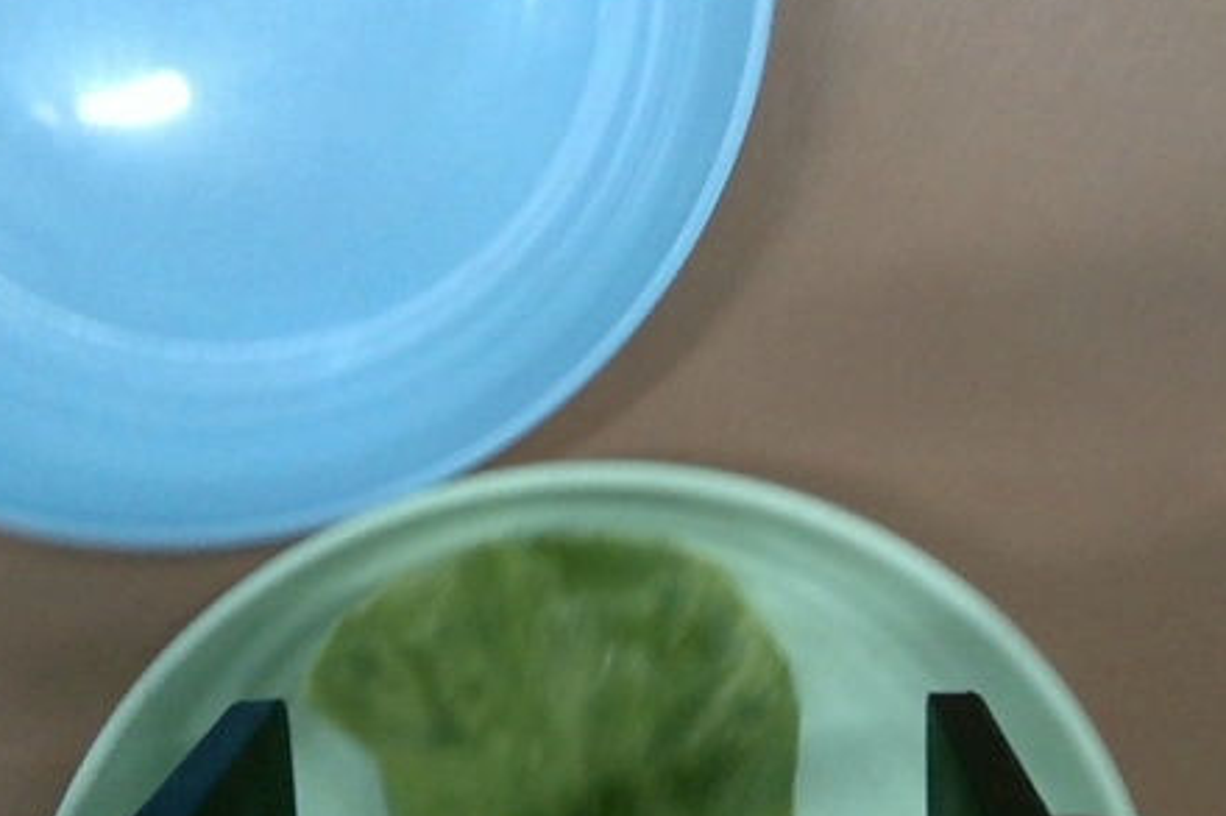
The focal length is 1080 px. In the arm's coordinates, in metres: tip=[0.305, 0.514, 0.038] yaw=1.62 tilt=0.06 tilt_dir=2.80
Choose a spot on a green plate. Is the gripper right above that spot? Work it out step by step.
Green plate: at (971, 608)
Where the gripper would land: (618, 646)
Error right in the picture ≈ 0.059 m
Error up in the picture ≈ 0.010 m
Picture right, in the arm's axes = (cos(yaw), sin(yaw)) = (cos(1.62), sin(1.62)) = (-0.049, 0.999)
Picture up, in the arm's axes = (-sin(yaw), cos(yaw)) = (-0.999, -0.049)
Move = error right * picture right + error up * picture up = 0.059 * (-0.049, 0.999) + 0.010 * (-0.999, -0.049) = (-0.013, 0.058) m
New position = tip + move = (0.305, 0.514) + (-0.013, 0.058) = (0.292, 0.572) m
Length of the move = sqrt((-0.013)^2 + 0.058^2) = 0.059 m
Lined up (within 0.02 m)? 0.059 >= 0.02, so no
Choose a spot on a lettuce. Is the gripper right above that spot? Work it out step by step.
Lettuce: at (583, 750)
Where the gripper would land: (618, 646)
Error right in the picture ≈ -0.007 m
Error up in the picture ≈ -0.019 m
Picture right, in the arm's axes = (cos(yaw), sin(yaw)) = (cos(1.62), sin(1.62)) = (-0.049, 0.999)
Picture up, in the arm's axes = (-sin(yaw), cos(yaw)) = (-0.999, -0.049)
Move = error right * picture right + error up * picture up = -0.007 * (-0.049, 0.999) + (-0.019) * (-0.999, -0.049) = (0.019, -0.006) m
New position = tip + move = (0.305, 0.514) + (0.019, -0.006) = (0.324, 0.508) m
Length of the move = sqrt(0.019^2 + (-0.006)^2) = 0.01992 m
Lined up (within 0.02 m)? 0.01992 < 0.02, so yes
